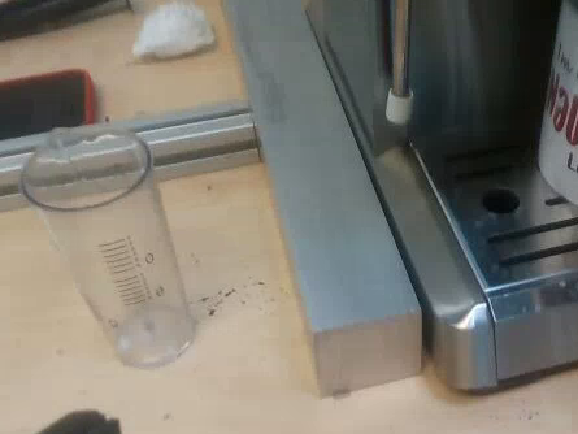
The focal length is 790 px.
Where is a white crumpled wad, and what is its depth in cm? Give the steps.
Position in the image: (173, 29)
Endpoints: (136, 35), (211, 24)
Apparent size = √((211 − 136)² + (35 − 24)²) = 76 px
Actual size ≈ 5.5 cm
Depth = focal length × actual size / apparent size = 790 × 5.5 / 76 = 57.2 cm
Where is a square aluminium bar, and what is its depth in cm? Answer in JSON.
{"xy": [312, 177], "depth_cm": 41.6}
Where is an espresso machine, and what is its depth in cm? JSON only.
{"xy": [476, 21], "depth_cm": 38.0}
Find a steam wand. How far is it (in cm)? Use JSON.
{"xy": [399, 34], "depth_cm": 36.9}
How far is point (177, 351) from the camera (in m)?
0.40
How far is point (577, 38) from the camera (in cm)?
33.4
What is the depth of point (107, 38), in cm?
60.5
